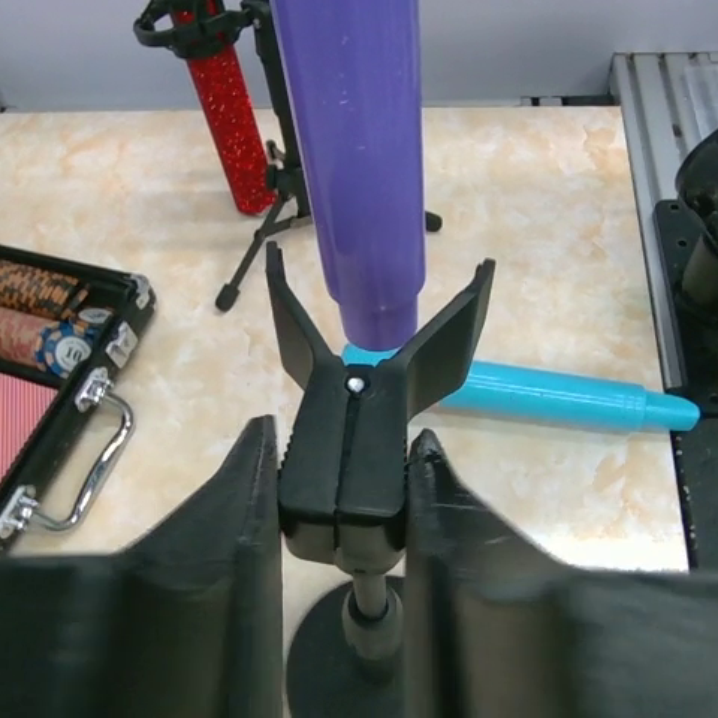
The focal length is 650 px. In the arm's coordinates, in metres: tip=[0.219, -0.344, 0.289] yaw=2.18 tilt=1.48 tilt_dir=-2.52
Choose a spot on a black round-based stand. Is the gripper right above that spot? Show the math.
Black round-based stand: pixel (332, 687)
Spot straight below the gripper: (345, 443)
Offset right in the picture ≈ -0.045 m
Offset up in the picture ≈ -0.014 m
Picture right, in the arm's axes = (cos(yaw), sin(yaw)) = (cos(2.18), sin(2.18)) = (-0.572, 0.820)
Picture up, in the arm's axes = (-sin(yaw), cos(yaw)) = (-0.820, -0.572)
Move = offset right × picture right + offset up × picture up = -0.045 × (-0.572, 0.820) + (-0.014) × (-0.820, -0.572) = (0.037, -0.029) m
Goal = tip + move = (0.219, -0.344) + (0.037, -0.029) = (0.256, -0.373) m
Length of the move = √(0.037² + (-0.029)²) = 0.047 m
Lined up (within 0.02 m)? 0.047 ≥ 0.02, so no
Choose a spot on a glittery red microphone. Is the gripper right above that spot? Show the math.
Glittery red microphone: pixel (205, 30)
Spot straight below the gripper: (345, 443)
Offset right in the picture ≈ -0.112 m
Offset up in the picture ≈ 0.372 m
Picture right, in the arm's axes = (cos(yaw), sin(yaw)) = (cos(2.18), sin(2.18)) = (-0.572, 0.820)
Picture up, in the arm's axes = (-sin(yaw), cos(yaw)) = (-0.820, -0.572)
Move = offset right × picture right + offset up × picture up = -0.112 × (-0.572, 0.820) + 0.372 × (-0.820, -0.572) = (-0.241, -0.305) m
Goal = tip + move = (0.219, -0.344) + (-0.241, -0.305) = (-0.022, -0.649) m
Length of the move = √((-0.241)² + (-0.305)²) = 0.389 m
Lined up (within 0.02 m)? 0.389 ≥ 0.02, so no
